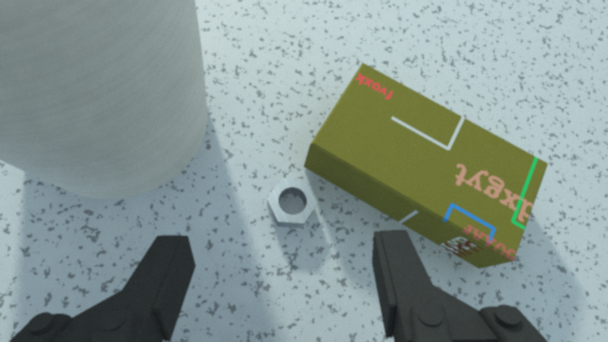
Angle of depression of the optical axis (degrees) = 69
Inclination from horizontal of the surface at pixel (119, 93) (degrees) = 88
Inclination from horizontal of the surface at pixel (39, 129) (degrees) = 88
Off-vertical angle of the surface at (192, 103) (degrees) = 4
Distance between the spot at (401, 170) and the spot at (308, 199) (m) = 0.034
